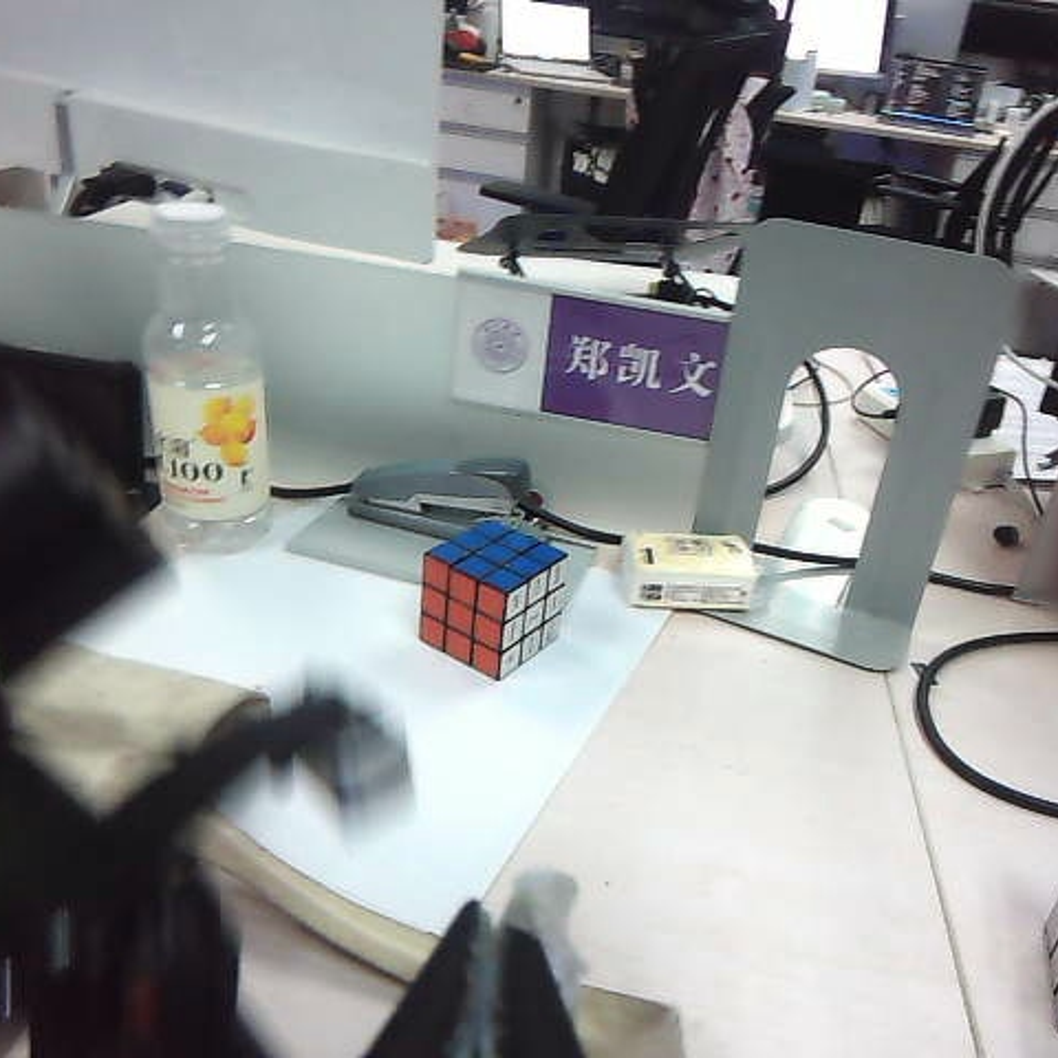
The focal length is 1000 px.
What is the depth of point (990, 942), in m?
0.421
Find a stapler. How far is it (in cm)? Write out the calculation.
Position in the image: (437, 497)
Edges: (347, 503), (525, 494)
Apparent size = √((525 − 347)² + (503 − 494)²) = 178 px
Actual size ≈ 12.4 cm
Depth = focal length × actual size ÷ apparent size = 1000 × 12.4 ÷ 178 = 69.7 cm
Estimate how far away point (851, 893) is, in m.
0.436
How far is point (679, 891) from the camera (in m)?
0.426
